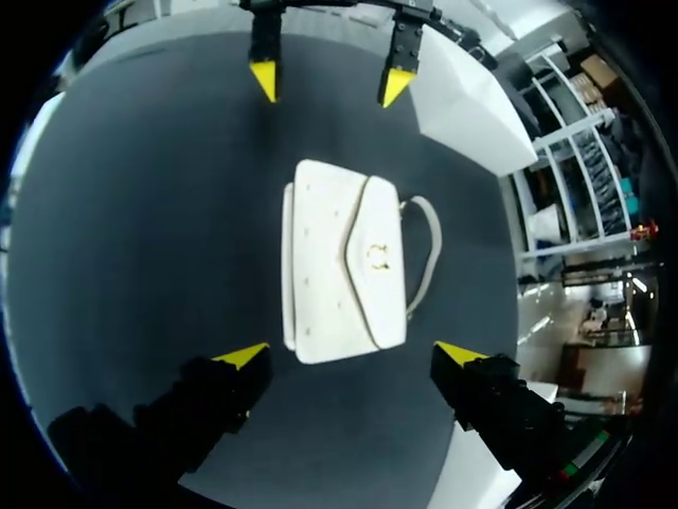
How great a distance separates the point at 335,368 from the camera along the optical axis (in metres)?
0.259

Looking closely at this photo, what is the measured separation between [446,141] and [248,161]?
399 millimetres

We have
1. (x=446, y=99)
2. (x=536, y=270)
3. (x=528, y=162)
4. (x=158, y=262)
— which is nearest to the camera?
(x=158, y=262)

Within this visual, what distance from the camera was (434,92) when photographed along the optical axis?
0.330m

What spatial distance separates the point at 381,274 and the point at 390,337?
0.228 ft

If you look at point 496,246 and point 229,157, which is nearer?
point 229,157

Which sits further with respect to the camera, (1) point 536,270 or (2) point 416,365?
(1) point 536,270

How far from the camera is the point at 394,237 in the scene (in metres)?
0.253

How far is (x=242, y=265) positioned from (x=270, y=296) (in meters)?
0.047

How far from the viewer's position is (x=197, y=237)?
0.697 ft

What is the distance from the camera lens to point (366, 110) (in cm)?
33.6

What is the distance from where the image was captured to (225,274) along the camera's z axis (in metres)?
0.222

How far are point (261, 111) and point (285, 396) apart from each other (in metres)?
0.387

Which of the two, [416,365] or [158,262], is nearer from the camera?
[158,262]

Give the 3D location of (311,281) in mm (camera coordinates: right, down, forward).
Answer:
(-35, 16, 204)

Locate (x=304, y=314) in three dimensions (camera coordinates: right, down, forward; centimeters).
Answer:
(-4.1, 4.5, 19.7)

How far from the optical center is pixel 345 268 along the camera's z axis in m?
0.220

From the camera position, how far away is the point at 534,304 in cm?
222.3

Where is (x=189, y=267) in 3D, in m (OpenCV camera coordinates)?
(-0.179, 0.004, 0.205)

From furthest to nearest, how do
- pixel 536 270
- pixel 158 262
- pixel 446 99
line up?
pixel 536 270 > pixel 446 99 > pixel 158 262

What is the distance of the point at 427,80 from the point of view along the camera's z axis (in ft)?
1.121

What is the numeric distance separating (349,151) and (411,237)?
6.36 inches

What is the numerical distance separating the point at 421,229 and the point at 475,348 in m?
0.260
